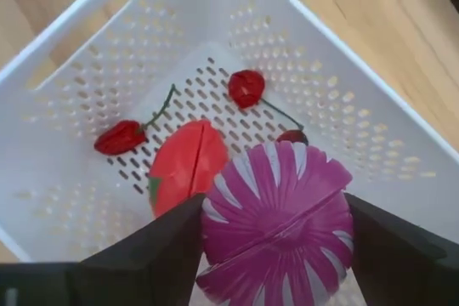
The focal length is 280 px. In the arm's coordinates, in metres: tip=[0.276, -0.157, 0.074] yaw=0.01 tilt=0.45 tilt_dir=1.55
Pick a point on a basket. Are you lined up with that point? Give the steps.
Basket: pixel (421, 166)
Where the gripper would land: (274, 202)
Error right in the picture ≈ 0.079 m
Error up in the picture ≈ 0.015 m
Picture right, in the arm's axes = (cos(yaw), sin(yaw)) = (cos(0.01), sin(0.01)) = (1.000, 0.010)
Picture up, in the arm's axes = (-sin(yaw), cos(yaw)) = (-0.010, 1.000)
Move = error right × picture right + error up × picture up = 0.079 × (1.000, 0.010) + 0.015 × (-0.010, 1.000) = (0.079, 0.016) m
New position = tip + move = (0.276, -0.157) + (0.079, 0.016) = (0.355, -0.141) m
Length of the move = √(0.079² + 0.016²) = 0.081 m
Lined up (within 0.02 m)? 0.081 ≥ 0.02, so no
